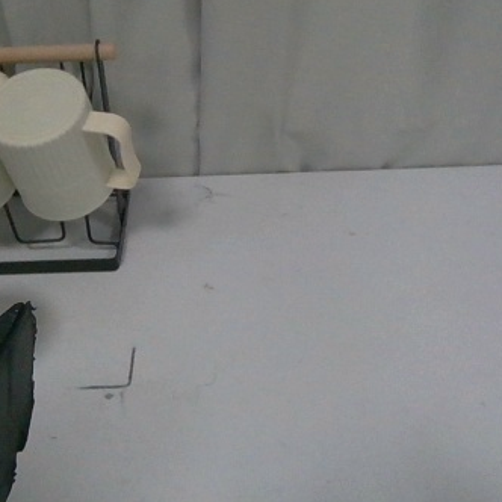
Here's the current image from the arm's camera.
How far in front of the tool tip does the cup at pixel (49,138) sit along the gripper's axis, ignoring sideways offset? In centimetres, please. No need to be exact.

29 centimeters from the fingertips.

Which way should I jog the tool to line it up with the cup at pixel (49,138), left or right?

I'd say left.

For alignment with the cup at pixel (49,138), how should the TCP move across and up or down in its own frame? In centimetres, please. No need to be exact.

Move 12 centimeters to the left and 11 centimeters down.

